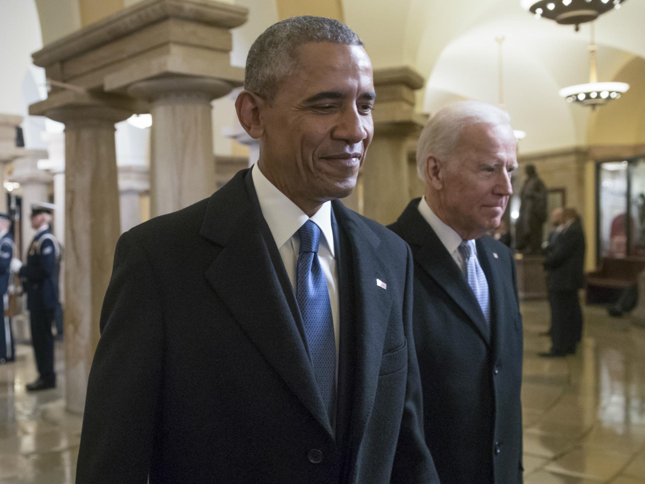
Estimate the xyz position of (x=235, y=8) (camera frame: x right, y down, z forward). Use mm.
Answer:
(-523, -1411, 3891)

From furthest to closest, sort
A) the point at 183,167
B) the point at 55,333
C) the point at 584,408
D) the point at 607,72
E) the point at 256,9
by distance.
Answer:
the point at 607,72, the point at 55,333, the point at 256,9, the point at 584,408, the point at 183,167

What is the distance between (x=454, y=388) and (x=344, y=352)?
63 centimetres

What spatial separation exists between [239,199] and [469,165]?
882 mm

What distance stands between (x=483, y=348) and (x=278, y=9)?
204 inches

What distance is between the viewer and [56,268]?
23.9 feet

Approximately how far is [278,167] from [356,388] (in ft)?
1.45

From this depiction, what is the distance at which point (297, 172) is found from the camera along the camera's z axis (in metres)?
1.21

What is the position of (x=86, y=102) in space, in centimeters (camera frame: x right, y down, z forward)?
(-172, -102, 472)

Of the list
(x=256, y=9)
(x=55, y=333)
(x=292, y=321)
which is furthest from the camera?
(x=55, y=333)

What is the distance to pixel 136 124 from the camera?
11326 millimetres

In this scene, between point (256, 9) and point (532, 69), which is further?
point (532, 69)

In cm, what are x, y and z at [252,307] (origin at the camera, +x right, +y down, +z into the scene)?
(-12, 12, 115)

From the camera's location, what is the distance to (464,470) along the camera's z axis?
1.75 m

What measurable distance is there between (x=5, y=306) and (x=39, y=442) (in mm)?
3610

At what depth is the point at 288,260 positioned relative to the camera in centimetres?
126

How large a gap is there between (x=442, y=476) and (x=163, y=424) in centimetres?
89

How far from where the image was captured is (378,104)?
608cm

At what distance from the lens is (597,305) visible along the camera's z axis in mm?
12688

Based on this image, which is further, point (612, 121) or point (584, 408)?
point (612, 121)

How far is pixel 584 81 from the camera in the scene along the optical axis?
13550 millimetres

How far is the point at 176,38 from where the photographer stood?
3.75 m

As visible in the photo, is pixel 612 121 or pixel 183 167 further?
pixel 612 121
